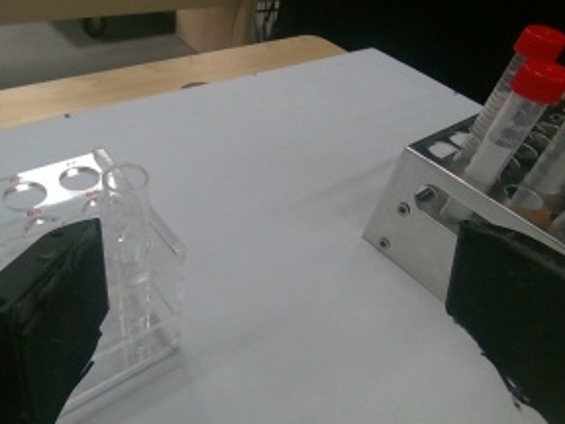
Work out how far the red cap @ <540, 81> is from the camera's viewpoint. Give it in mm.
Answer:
around 181 mm
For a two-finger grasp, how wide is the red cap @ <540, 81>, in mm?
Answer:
around 20 mm
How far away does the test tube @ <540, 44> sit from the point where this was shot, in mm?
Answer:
around 215 mm
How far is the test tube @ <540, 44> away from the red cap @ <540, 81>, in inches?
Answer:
around 2.1 in
